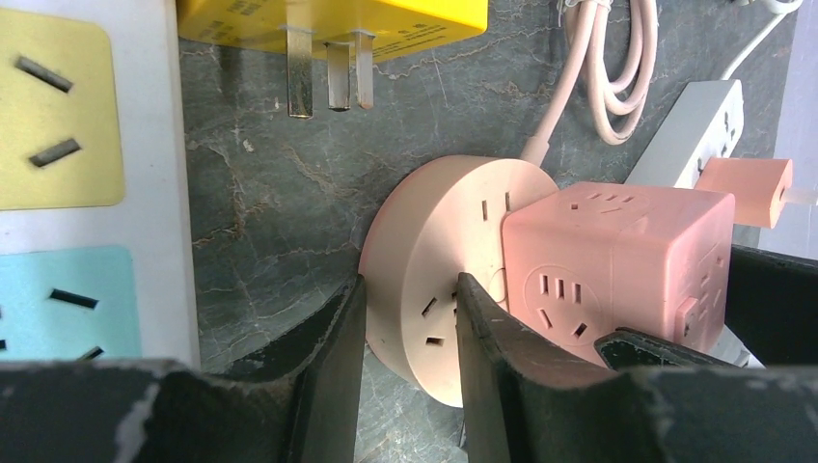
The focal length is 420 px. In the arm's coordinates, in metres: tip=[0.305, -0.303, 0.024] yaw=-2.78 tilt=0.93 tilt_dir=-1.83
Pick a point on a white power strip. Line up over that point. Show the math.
White power strip: pixel (159, 145)
Going straight down, the gripper lands at: (410, 284)
Error right in the image: about -0.074 m
Error up in the image: about 0.047 m
Image right, in the arm's axes = (cos(yaw), sin(yaw)) = (cos(-2.78), sin(-2.78)) = (-0.935, -0.354)
Image up, in the arm's axes = (-sin(yaw), cos(yaw)) = (0.354, -0.935)
Move = error right * image right + error up * image up = -0.074 * (-0.935, -0.354) + 0.047 * (0.354, -0.935) = (0.086, -0.018) m
Target = tip + move = (0.305, -0.303) + (0.086, -0.018) = (0.391, -0.321) m
Distance to move = sqrt(0.086^2 + (-0.018)^2) = 0.088 m
Already lined up (within 0.02 m)? 0.088 >= 0.02, so no
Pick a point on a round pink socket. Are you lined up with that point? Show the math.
Round pink socket: pixel (434, 241)
Going straight down, the gripper lands at: (410, 284)
Error right in the image: about 0.003 m
Error up in the image: about 0.017 m
Image right, in the arm's axes = (cos(yaw), sin(yaw)) = (cos(-2.78), sin(-2.78)) = (-0.935, -0.354)
Image up, in the arm's axes = (-sin(yaw), cos(yaw)) = (0.354, -0.935)
Move = error right * image right + error up * image up = 0.003 * (-0.935, -0.354) + 0.017 * (0.354, -0.935) = (0.003, -0.017) m
Target = tip + move = (0.305, -0.303) + (0.003, -0.017) = (0.308, -0.320) m
Distance to move = sqrt(0.003^2 + (-0.017)^2) = 0.017 m
Lined up (within 0.02 m)? 0.017 < 0.02, so yes
